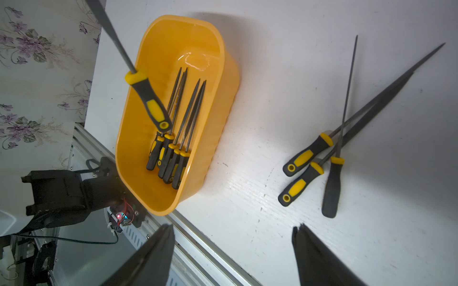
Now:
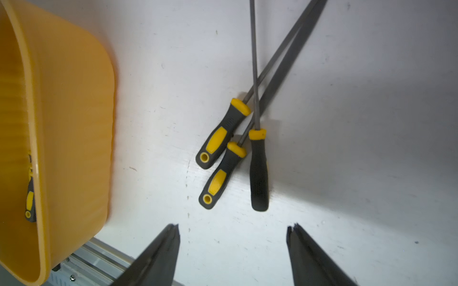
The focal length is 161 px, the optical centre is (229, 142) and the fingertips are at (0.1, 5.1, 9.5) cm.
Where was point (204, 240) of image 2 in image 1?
[270, 232]
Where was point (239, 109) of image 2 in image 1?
[325, 140]
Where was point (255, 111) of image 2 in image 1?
[338, 143]
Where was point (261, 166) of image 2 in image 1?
[336, 184]
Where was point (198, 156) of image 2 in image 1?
[286, 166]
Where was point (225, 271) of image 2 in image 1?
[282, 263]
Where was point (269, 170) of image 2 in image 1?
[342, 188]
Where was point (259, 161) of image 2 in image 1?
[334, 179]
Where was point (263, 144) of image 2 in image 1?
[341, 168]
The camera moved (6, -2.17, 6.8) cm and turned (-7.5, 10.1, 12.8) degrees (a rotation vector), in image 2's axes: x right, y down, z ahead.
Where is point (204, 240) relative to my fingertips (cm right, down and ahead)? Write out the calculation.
Same point in image 1: (270, 232)
Lens distortion: small
With the camera's turn undone = (270, 232) rotated by (7.5, -10.1, -12.8) degrees = (254, 197)
Disparity in x = 254 - 204 = 50 px
Pixels from centre = 254 - 229 = 25 px
Depth = (focal length · move right - pixels from centre · move ahead) / disparity = (161 · 6 - 25 · 6.8) / 50 = (966 - 170) / 50 = 796 / 50 = 15.9 cm
Right of the camera ≈ -2.4 cm
Down from the camera ≈ 9.1 cm
Offset = (right, down, depth) - fingertips = (-2.4, 9.1, 15.9) - (0.1, 5.1, 9.5) = (-2.5, 4.0, 6.4) cm
Is that point where the fingertips would close? no
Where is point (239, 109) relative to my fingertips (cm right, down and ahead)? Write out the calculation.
Same point in image 1: (325, 140)
Lens distortion: small
With the camera's turn undone = (325, 140) rotated by (7.5, -10.1, -12.8) degrees = (287, 103)
Disparity in x = 287 - 239 = 48 px
Pixels from centre = 287 - 229 = 58 px
Depth = (focal length · move right - pixels from centre · move ahead) / disparity = (161 · 6 - 58 · 6.8) / 48 = (966 - 394.4) / 48 = 571.6 / 48 = 11.9 cm
Right of the camera = (x - centre x) · depth / focal length = (239 - 229) · 11.9 / 161 = 0.7 cm
Down from the camera = (y - centre y) · depth / focal length = (109 - 142) · 11.9 / 161 = -2.4 cm
Offset = (right, down, depth) - fingertips = (0.7, -2.4, 11.9) - (0.1, 5.1, 9.5) = (0.6, -7.5, 2.4) cm
Is that point where the fingertips would close? no
